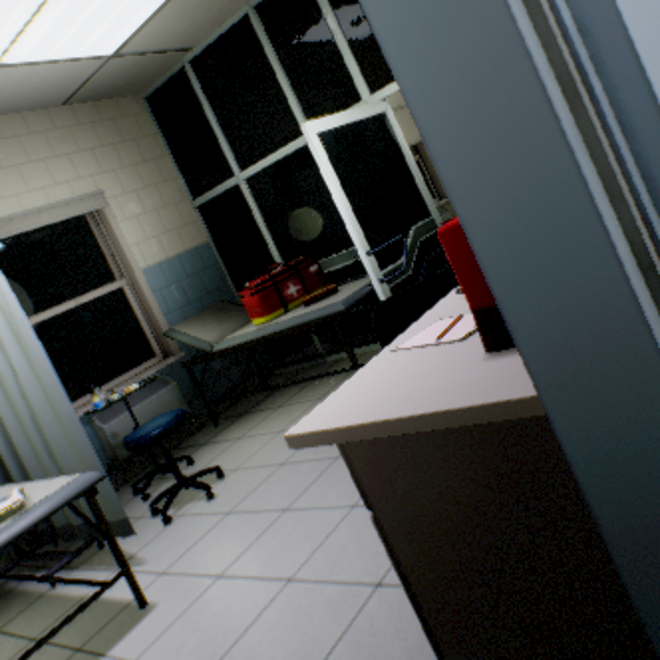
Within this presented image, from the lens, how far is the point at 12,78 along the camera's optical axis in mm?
4716

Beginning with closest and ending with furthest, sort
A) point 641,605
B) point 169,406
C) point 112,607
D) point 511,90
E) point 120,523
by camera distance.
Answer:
point 511,90 < point 641,605 < point 112,607 < point 120,523 < point 169,406

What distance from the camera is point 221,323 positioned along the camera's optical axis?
597 cm

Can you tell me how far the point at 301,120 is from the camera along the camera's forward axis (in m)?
5.40

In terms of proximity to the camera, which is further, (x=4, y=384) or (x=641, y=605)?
(x=4, y=384)

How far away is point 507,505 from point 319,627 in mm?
1289

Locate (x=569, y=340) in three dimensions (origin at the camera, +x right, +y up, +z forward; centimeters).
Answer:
(35, -1, 94)

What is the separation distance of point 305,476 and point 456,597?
2.27 meters

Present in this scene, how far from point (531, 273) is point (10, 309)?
128 inches

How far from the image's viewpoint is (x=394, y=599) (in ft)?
7.90

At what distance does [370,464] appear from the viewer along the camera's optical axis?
1.66 meters

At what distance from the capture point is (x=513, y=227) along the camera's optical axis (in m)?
0.91

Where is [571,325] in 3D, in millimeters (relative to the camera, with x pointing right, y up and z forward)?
(353, 12, 926)

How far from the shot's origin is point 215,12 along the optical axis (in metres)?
5.13

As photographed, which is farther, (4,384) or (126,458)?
(126,458)

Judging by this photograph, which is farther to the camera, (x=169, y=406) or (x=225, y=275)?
(x=225, y=275)

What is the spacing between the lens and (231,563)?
3.28m

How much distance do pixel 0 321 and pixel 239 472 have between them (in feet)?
5.96

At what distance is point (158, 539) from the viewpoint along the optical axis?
4.04 metres

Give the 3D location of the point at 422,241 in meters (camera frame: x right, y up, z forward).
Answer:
(0.73, 0.71, 4.92)

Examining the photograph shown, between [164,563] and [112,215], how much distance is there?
346cm

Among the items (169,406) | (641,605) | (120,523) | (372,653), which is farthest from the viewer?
(169,406)

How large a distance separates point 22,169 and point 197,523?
3471mm
